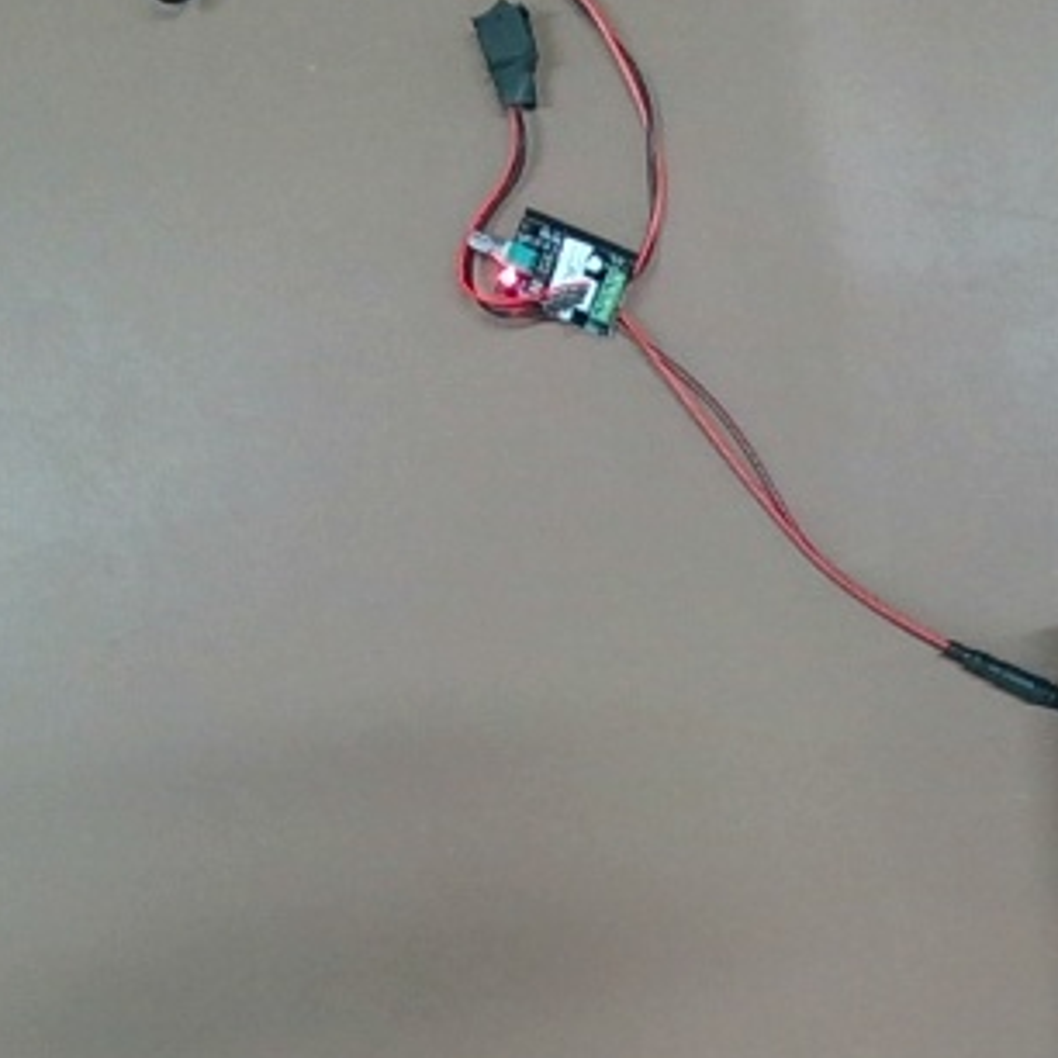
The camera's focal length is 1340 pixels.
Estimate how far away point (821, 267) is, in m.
0.533
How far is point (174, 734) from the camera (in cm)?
58.5
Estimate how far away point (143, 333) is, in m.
0.557
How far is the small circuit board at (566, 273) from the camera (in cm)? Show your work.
True span ≈ 5.0 cm
Opposite edges: (507, 248), (621, 298)
Span in pixels = √((621 − 507)² + (298 − 248)²) = 124 px
Distance from the camera = focal length × true span ÷ span in pixels = 1340 × 5.0 ÷ 124 = 54.0 cm
